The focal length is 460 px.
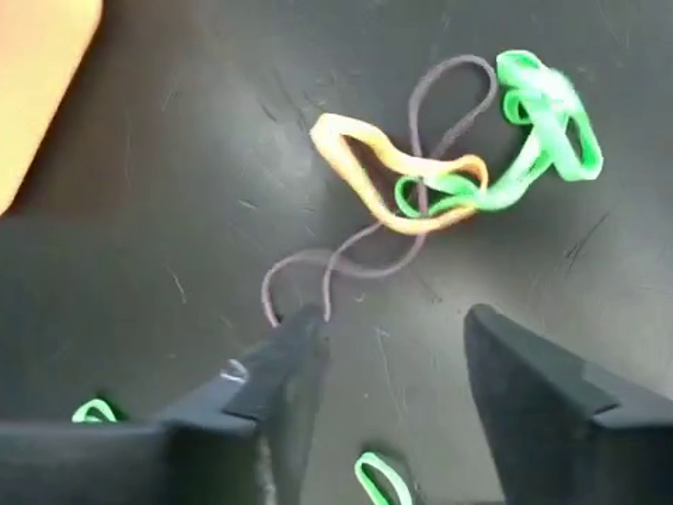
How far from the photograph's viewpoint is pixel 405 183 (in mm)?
183

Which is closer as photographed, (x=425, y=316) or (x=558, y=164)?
(x=558, y=164)

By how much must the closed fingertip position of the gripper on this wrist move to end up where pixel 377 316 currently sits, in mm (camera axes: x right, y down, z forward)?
(3, 9, 90)

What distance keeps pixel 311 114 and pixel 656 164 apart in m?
0.132

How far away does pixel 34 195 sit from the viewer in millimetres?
227

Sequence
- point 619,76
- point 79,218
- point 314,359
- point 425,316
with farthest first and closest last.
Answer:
point 79,218
point 425,316
point 619,76
point 314,359

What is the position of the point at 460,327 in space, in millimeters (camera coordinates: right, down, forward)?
(53, 32, 190)

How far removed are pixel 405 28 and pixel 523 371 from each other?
144mm

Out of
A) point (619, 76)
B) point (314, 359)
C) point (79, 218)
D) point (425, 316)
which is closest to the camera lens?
point (314, 359)

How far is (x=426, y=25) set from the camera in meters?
0.170

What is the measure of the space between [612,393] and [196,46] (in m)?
0.194

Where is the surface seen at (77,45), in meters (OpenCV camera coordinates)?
(-0.108, -0.086, 0.194)

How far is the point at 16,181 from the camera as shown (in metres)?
0.212

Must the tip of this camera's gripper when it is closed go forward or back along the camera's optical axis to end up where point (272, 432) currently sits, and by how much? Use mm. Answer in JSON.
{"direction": "back", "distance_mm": 45}

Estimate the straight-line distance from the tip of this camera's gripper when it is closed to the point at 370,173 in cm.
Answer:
9.3

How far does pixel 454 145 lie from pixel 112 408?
21.6 cm

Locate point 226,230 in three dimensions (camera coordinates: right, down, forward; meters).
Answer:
(-0.049, -0.010, 0.207)

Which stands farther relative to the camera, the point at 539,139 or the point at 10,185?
the point at 10,185

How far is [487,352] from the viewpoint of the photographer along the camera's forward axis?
3.48 inches

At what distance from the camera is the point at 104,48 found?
7.97 inches

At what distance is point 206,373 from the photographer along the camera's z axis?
0.739 feet

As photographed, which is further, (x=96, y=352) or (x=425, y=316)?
(x=96, y=352)

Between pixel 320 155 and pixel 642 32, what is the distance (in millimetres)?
125

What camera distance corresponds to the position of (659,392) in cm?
17.5

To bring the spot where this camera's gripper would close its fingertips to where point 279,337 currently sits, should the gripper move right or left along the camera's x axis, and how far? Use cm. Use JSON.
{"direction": "left", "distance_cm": 2.6}

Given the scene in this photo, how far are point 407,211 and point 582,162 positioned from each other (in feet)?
0.222

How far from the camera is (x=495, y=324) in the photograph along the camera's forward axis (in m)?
0.090
